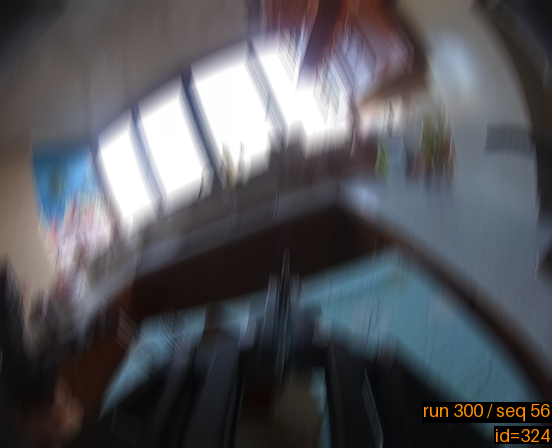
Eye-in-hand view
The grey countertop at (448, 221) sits 0.41m from the camera.
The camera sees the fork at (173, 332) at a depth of 0.23m.
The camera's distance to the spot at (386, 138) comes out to 1.26m.
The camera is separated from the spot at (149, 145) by 1.67m.
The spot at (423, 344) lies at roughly 0.23m from the camera.
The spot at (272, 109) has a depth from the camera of 1.60m.
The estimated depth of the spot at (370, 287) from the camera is 0.40m.
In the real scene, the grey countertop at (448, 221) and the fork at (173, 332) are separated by 0.61m, point to point.
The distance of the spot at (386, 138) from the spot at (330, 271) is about 1.02m.
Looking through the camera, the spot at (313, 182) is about 1.47m away.
